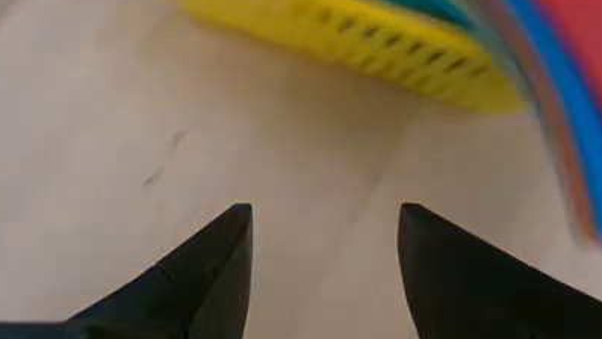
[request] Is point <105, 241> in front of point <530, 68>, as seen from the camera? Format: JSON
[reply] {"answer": false}
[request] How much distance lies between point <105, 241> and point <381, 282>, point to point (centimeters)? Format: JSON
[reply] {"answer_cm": 9.5}
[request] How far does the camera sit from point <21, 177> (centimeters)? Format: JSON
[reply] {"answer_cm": 15.8}
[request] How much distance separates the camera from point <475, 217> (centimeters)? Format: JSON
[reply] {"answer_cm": 18.7}
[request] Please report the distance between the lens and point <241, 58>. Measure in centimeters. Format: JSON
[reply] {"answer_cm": 18.1}
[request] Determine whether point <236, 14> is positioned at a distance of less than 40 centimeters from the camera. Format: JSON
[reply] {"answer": true}
